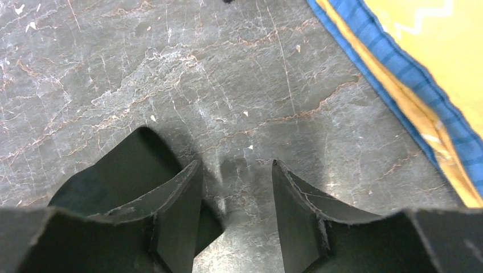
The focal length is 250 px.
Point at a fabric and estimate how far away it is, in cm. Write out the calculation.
Location: (403, 82)
Edges: (390, 107), (431, 75)
Span in pixels = √((431 − 390)² + (107 − 75)²) = 52 px
True span ≈ 2.9 cm
Depth = focal length × true span ÷ span in pixels = 250 × 2.9 ÷ 52 = 13.9 cm
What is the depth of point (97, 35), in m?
0.210
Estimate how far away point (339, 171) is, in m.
0.156
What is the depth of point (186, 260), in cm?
10.2
